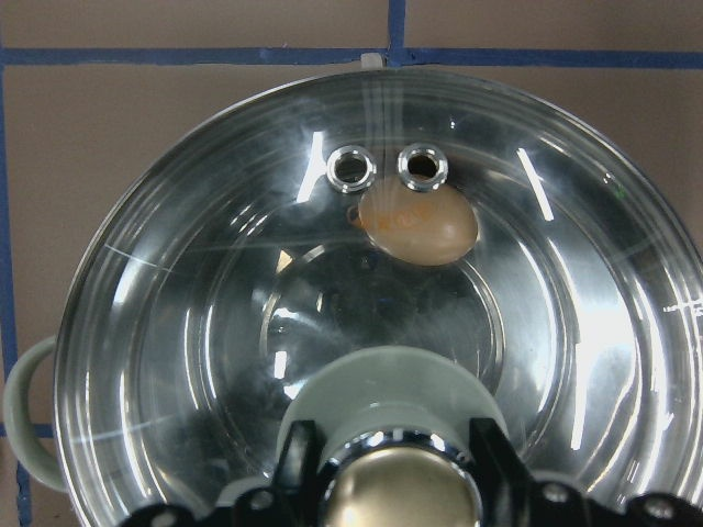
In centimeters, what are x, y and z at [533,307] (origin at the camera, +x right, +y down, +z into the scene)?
(9.1, 2.3, 26.0)

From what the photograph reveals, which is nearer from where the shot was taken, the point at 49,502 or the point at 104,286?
the point at 104,286

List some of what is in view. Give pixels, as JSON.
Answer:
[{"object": "lid", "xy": [199, 286]}]

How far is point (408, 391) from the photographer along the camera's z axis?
0.521 ft

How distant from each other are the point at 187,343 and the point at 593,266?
190 mm

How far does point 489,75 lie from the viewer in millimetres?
303

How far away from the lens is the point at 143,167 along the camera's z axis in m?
0.31

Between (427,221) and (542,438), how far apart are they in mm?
130

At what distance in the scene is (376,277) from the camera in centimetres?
27.7

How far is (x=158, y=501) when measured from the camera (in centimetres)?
20.6

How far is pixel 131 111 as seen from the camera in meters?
0.31

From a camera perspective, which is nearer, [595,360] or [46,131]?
[595,360]

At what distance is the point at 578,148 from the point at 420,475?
0.443ft

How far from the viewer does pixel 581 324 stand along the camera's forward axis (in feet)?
0.79

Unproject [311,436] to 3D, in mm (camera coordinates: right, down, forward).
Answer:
(-12, 49, 144)

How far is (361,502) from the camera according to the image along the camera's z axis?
126mm

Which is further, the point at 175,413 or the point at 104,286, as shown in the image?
the point at 175,413

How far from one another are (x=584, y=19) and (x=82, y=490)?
0.35 metres
